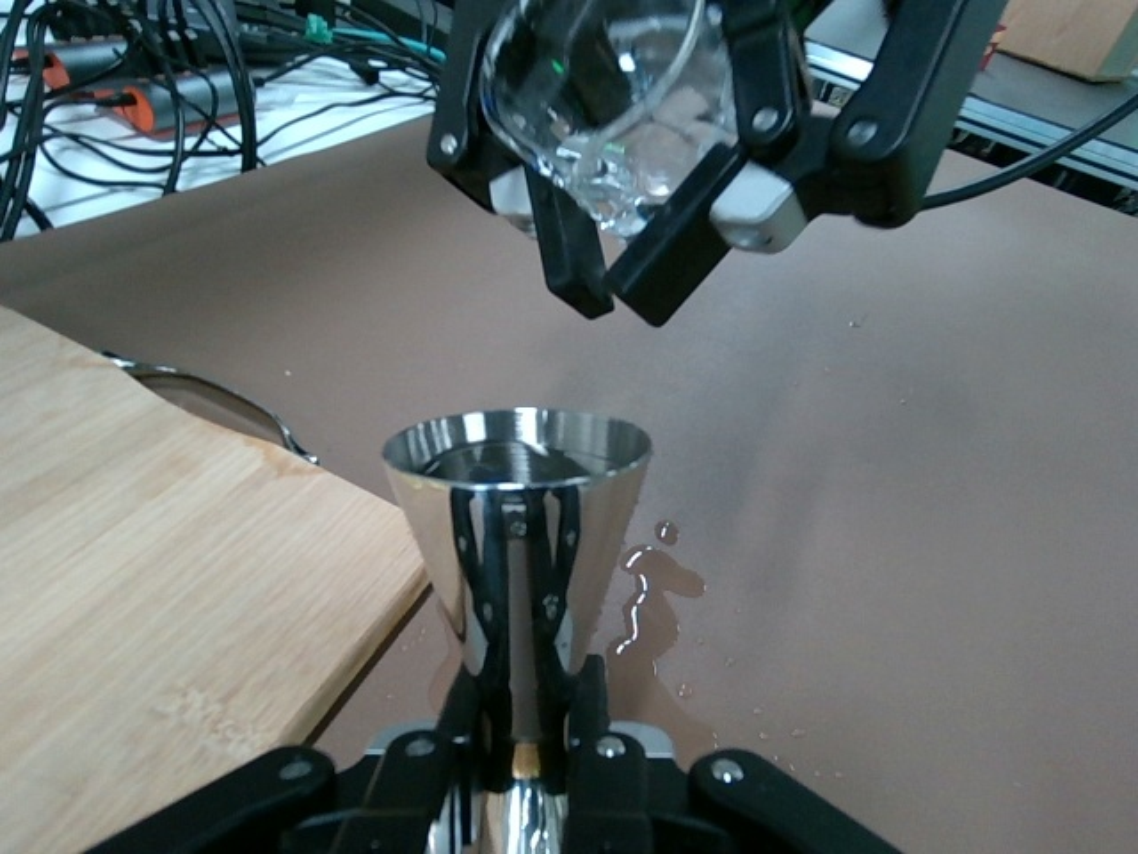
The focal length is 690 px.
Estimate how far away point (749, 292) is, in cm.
49.8
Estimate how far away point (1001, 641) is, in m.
0.296
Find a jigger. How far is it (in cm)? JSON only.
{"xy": [516, 497], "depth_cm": 9.8}
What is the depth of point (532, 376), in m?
0.365
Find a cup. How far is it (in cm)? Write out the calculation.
Pixel: (607, 93)
Endpoints: (488, 119), (733, 119)
Apparent size = 733 − 488 = 245 px
Physical size ≈ 6.8 cm
Depth = focal length × physical size ÷ apparent size = 690 × 6.8 ÷ 245 = 19.2 cm
